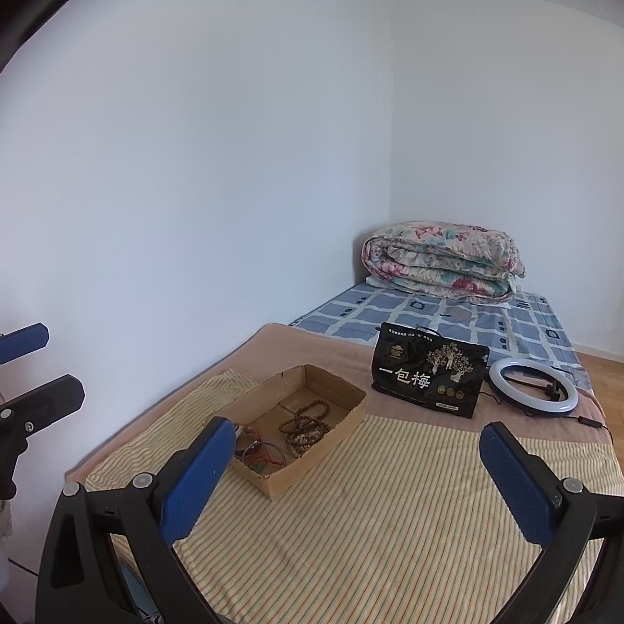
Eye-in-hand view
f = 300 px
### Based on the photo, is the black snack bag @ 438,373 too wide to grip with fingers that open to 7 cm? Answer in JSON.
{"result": true}

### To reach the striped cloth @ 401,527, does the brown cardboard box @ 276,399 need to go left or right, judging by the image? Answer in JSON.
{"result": "right"}

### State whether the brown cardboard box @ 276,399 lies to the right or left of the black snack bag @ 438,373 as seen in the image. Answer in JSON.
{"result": "left"}

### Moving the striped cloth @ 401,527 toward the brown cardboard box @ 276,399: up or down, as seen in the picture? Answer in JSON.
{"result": "up"}

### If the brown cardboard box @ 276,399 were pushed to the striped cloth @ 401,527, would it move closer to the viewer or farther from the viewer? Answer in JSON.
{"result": "closer"}

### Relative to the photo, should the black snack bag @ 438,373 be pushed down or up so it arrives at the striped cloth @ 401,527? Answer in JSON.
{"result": "down"}

